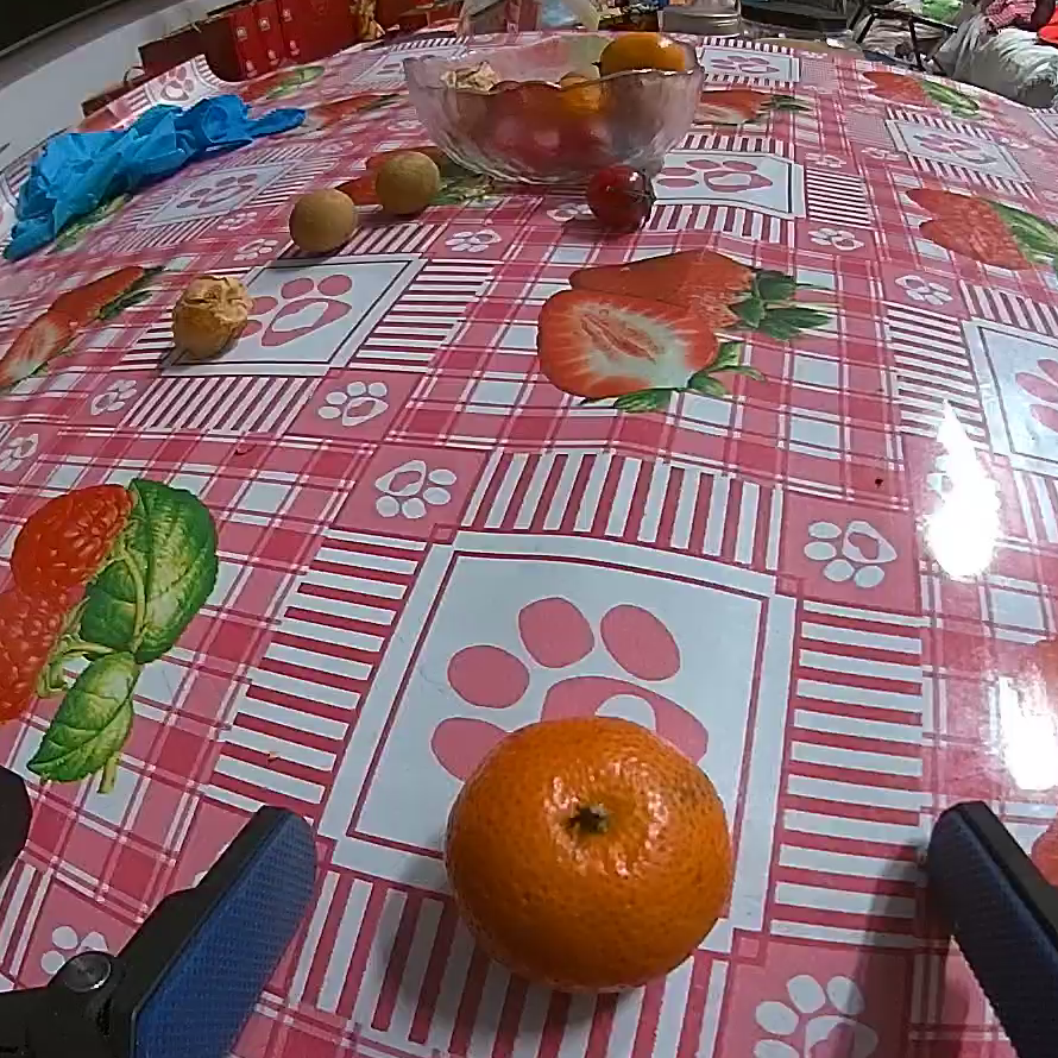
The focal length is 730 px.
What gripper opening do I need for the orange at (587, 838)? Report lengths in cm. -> 3.6cm.
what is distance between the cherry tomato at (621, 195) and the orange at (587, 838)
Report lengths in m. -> 0.219m.
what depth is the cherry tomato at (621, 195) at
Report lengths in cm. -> 22.3cm.
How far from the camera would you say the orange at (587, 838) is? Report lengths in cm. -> 8.3cm.
